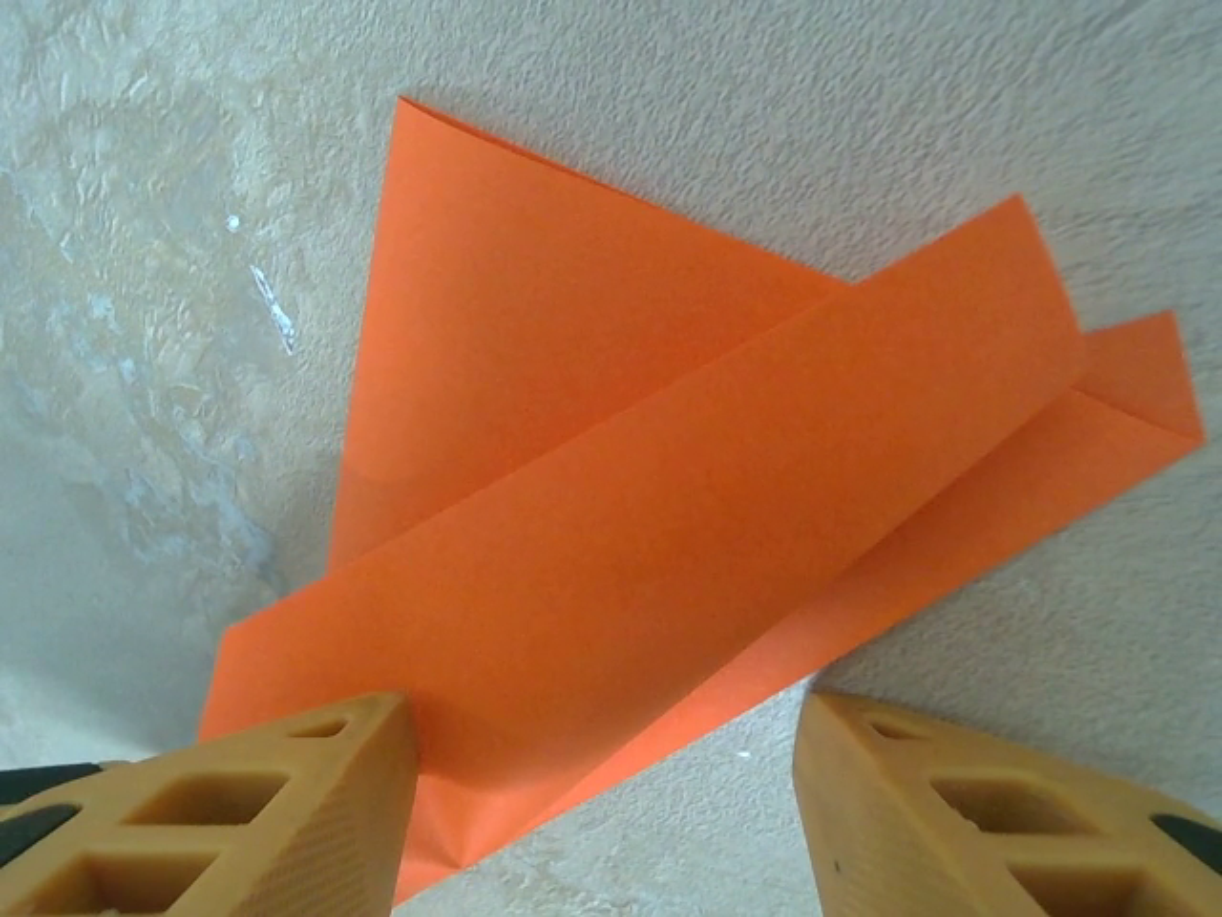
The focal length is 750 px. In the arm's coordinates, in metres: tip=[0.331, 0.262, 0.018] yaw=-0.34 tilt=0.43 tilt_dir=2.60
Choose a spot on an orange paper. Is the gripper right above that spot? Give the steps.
Orange paper: pixel (659, 463)
Where the gripper would land: (612, 725)
Offset right in the image ≈ 0.004 m
Offset up in the image ≈ 0.036 m
Image right, in the arm's axes = (cos(yaw), sin(yaw)) = (cos(-0.34), sin(-0.34)) = (0.943, -0.333)
Image up, in the arm's axes = (-sin(yaw), cos(yaw)) = (0.333, 0.943)
Move = offset right · image right + offset up · image up = 0.004 · (0.943, -0.333) + 0.036 · (0.333, 0.943) = (0.016, 0.033) m
Goal = tip + move = (0.331, 0.262) + (0.016, 0.033) = (0.347, 0.295) m
Length of the move = √(0.016² + 0.033²) = 0.037 m
Lined up (within 0.02 m)? 0.037 ≥ 0.02, so no
